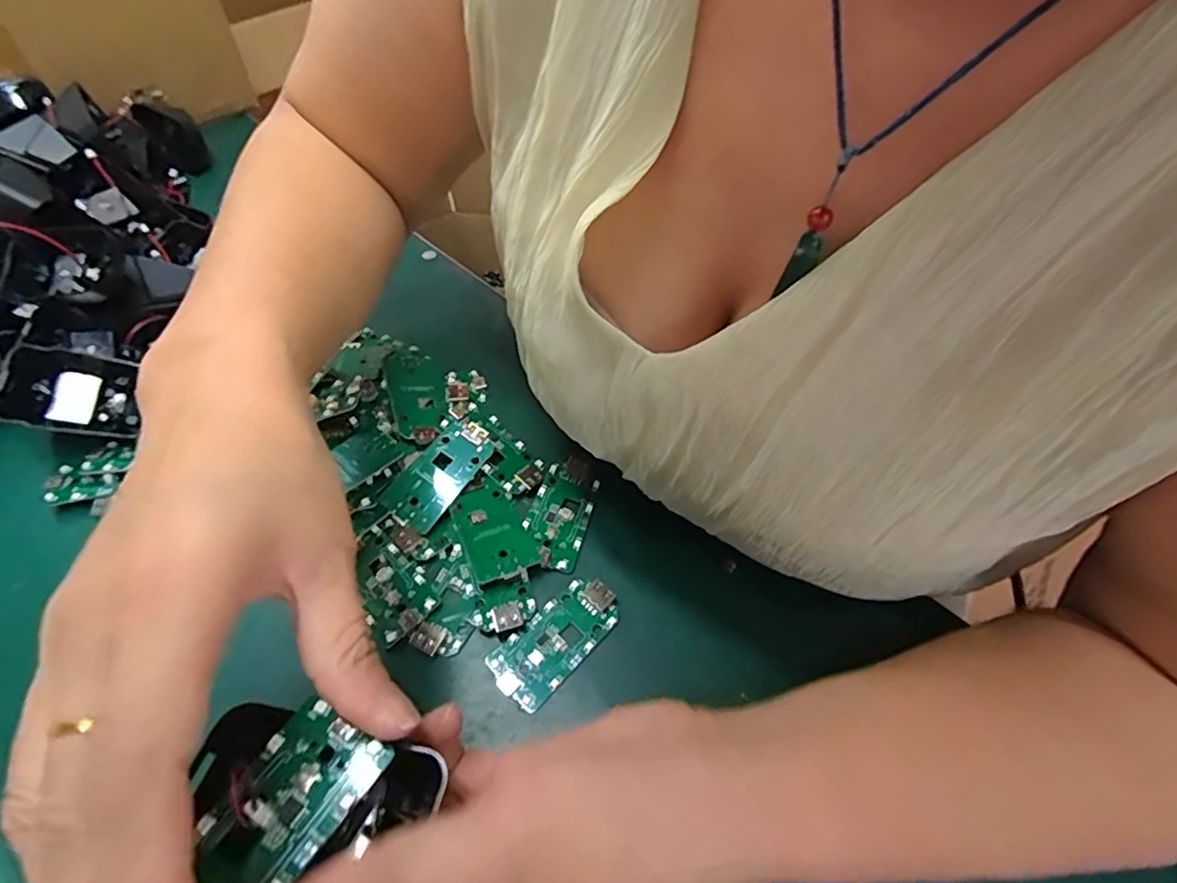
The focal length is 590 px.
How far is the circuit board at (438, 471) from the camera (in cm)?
30.9
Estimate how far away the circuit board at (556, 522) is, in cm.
30.8
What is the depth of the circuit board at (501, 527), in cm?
29.7
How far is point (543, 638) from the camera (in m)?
0.269
